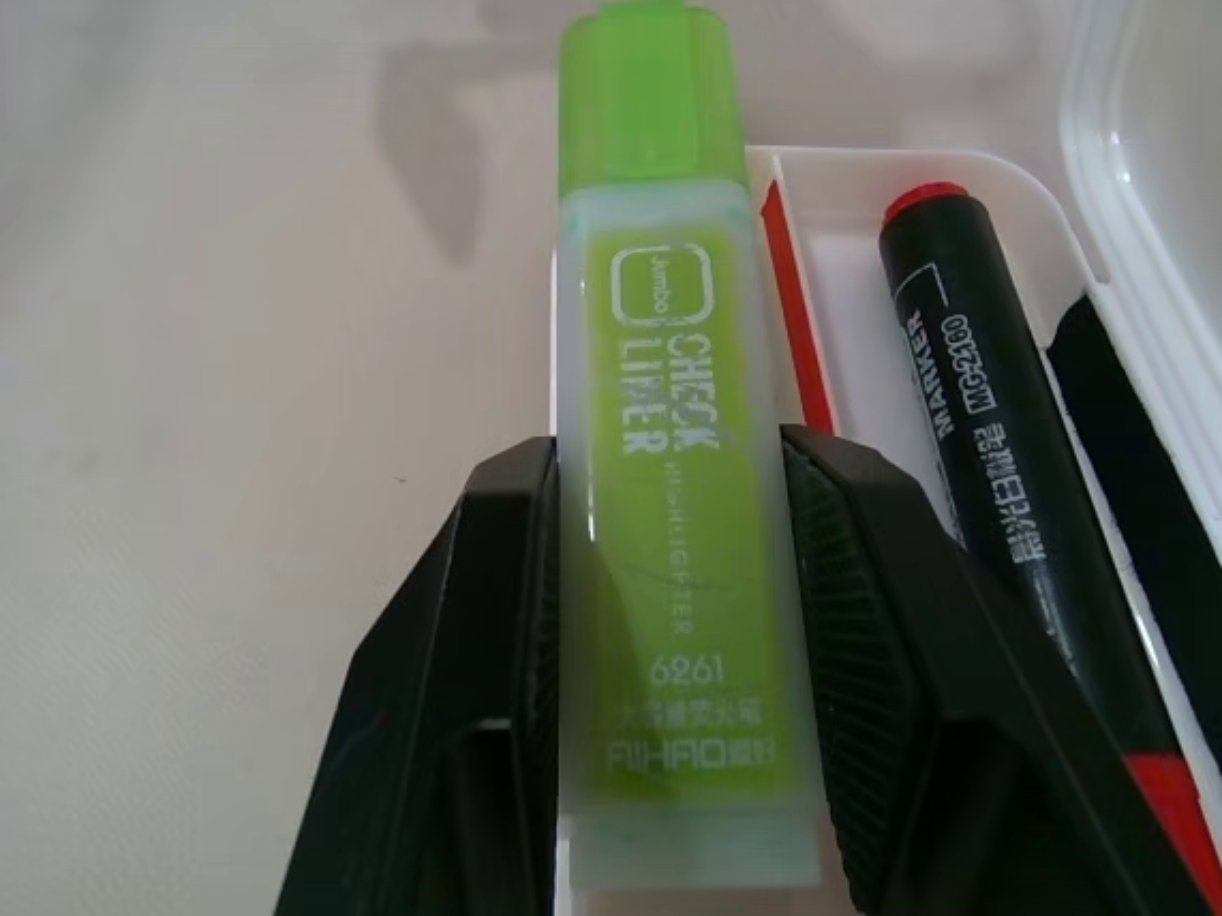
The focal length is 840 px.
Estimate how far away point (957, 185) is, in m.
0.149
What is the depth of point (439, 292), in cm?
15.6
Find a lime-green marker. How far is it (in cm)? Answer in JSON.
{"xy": [658, 165], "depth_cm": 11.0}
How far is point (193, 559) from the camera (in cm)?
12.7
